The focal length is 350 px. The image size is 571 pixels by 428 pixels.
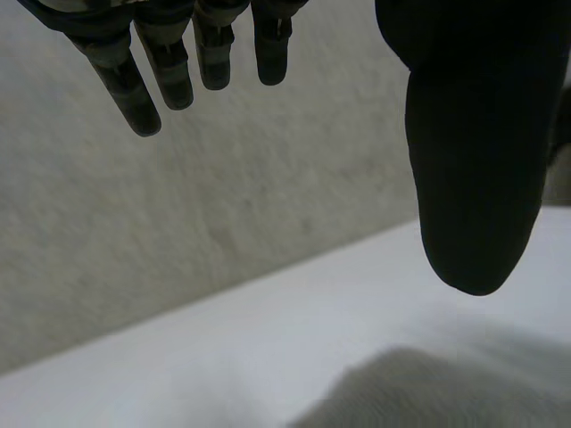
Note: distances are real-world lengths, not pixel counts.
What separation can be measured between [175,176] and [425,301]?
455 millimetres

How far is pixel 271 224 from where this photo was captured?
70.4cm

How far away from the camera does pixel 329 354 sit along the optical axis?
1.359 feet

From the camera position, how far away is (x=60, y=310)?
0.561m

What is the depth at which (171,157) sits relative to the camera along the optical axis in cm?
61.7

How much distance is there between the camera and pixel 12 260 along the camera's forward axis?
530 mm

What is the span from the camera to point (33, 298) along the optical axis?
0.545 metres

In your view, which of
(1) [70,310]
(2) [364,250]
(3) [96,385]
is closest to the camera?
(3) [96,385]

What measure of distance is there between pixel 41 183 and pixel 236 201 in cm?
31.6

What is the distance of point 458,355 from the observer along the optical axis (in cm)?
36.4

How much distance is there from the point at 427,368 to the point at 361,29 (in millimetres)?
694

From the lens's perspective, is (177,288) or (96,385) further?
(177,288)

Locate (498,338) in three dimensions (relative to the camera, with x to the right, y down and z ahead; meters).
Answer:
(0.227, 0.130, 0.372)

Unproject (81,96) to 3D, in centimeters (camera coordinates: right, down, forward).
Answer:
(-32.7, -19.2, 55.4)

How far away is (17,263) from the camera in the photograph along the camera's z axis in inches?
21.00

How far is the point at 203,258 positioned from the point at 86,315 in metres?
0.211

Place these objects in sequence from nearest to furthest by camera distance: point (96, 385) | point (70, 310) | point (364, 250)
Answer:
point (96, 385)
point (70, 310)
point (364, 250)

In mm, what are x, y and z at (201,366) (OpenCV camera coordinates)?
(-108, 190, 444)

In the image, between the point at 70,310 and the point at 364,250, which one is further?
the point at 364,250

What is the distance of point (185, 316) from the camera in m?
0.595

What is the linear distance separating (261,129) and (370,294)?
0.369 metres

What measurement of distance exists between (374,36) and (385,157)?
26.9 centimetres

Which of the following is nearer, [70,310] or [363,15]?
[70,310]
